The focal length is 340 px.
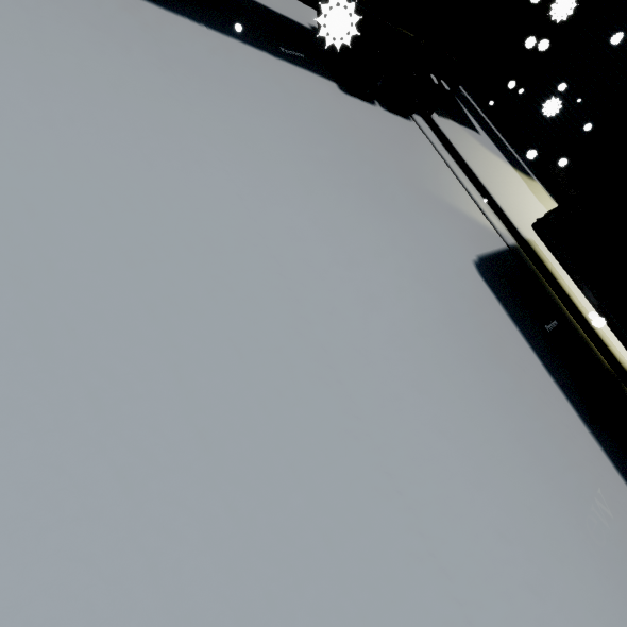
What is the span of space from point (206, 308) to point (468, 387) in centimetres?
382

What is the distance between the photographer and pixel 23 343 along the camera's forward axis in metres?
2.61

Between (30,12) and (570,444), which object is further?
(570,444)

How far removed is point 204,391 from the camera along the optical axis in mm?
3106

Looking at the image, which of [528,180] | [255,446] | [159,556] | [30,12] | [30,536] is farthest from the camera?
[528,180]

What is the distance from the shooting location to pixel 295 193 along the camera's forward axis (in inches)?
202

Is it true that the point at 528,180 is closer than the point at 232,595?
No

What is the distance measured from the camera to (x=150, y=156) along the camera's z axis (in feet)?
13.4

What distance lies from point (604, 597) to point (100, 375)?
6.42 m

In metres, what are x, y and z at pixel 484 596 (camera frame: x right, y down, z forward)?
(1.75, 2.90, 3.53)

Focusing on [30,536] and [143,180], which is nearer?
[30,536]

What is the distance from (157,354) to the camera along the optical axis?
10.0 feet

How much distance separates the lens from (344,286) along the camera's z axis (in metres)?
4.69

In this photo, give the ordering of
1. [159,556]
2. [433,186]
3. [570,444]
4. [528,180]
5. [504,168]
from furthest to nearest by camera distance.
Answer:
[528,180] → [504,168] → [433,186] → [570,444] → [159,556]

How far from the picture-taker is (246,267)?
4013 millimetres

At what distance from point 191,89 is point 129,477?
5.29 metres

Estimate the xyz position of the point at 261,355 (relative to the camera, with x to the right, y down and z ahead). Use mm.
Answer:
(-546, 440, 3579)

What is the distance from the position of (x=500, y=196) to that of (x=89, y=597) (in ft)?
33.1

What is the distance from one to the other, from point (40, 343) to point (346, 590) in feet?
10.7

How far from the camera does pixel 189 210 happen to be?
3.99 m

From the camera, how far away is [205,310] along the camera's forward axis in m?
3.50

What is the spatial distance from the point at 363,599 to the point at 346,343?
2.45m

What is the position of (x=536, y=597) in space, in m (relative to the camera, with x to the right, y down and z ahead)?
(2.48, 3.17, 3.85)
